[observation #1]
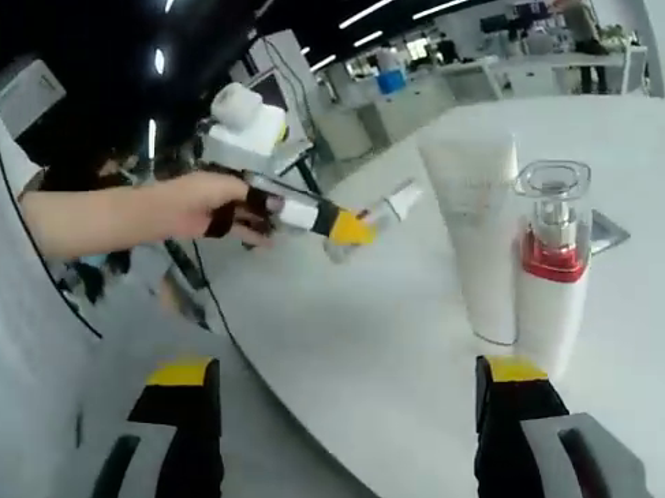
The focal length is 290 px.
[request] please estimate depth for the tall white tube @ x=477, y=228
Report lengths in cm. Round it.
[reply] around 15 centimetres
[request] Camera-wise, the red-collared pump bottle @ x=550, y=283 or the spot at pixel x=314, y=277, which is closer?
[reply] the red-collared pump bottle @ x=550, y=283
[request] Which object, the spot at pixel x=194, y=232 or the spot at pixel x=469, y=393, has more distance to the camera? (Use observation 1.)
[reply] the spot at pixel x=194, y=232
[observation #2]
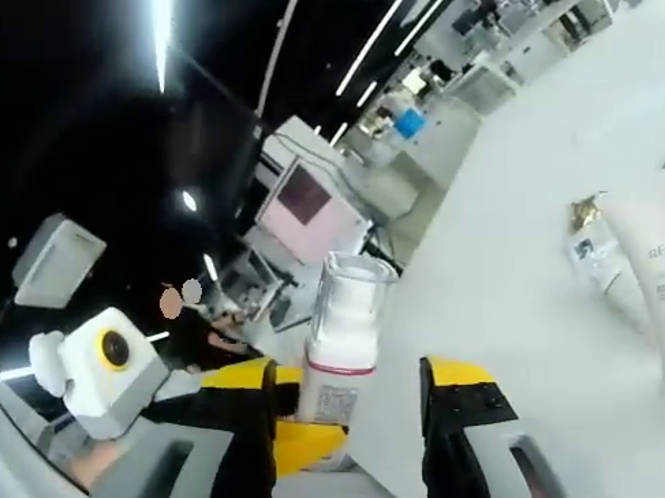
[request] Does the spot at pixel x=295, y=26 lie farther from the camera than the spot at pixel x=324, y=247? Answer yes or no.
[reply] yes
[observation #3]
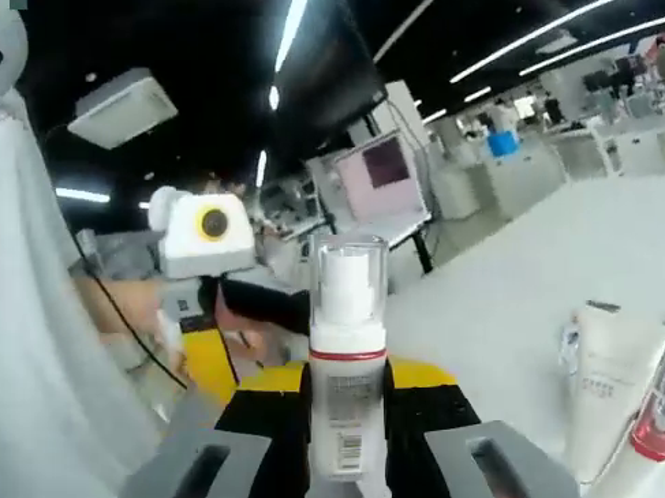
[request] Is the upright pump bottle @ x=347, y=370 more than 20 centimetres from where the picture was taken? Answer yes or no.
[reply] no
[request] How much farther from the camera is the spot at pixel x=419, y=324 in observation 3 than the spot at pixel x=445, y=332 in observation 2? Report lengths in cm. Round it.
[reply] 13 centimetres
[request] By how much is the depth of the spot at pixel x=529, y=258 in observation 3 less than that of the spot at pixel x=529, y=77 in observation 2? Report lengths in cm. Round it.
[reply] 100 centimetres
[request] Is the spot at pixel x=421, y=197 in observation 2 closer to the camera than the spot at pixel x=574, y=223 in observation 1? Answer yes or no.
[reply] no
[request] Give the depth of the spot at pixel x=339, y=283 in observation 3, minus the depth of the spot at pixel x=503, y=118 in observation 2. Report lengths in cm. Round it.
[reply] -71 centimetres
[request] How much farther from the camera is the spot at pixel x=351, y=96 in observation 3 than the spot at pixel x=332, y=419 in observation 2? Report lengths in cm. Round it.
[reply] 50 centimetres
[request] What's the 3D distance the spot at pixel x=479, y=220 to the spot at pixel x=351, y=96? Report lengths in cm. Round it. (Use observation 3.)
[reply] around 330 centimetres
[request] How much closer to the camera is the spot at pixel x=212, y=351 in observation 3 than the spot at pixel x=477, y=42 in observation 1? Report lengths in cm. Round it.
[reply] 370 centimetres
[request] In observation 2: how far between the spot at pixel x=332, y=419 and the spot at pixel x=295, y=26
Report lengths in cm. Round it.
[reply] around 410 centimetres
